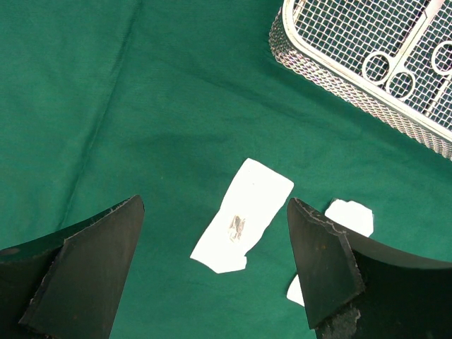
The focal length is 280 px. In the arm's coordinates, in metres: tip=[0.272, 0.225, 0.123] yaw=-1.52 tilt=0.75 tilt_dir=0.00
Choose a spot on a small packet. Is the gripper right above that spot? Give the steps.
Small packet: at (242, 215)
Where the gripper would land: (214, 176)
Gap right in the image ≈ 0.026 m
Gap up in the image ≈ -0.037 m
Image right, in the arm's axes = (cos(yaw), sin(yaw)) = (cos(-1.52), sin(-1.52)) = (0.051, -0.999)
Image up, in the arm's axes = (-sin(yaw), cos(yaw)) = (0.999, 0.051)
Move = gap right * image right + gap up * image up = 0.026 * (0.051, -0.999) + (-0.037) * (0.999, 0.051) = (-0.036, -0.028) m
Target = tip + move = (0.272, 0.225) + (-0.036, -0.028) = (0.236, 0.197) m
Distance to move = sqrt((-0.036)^2 + (-0.028)^2) = 0.046 m
Lined up (within 0.02 m)? 0.046 >= 0.02, so no
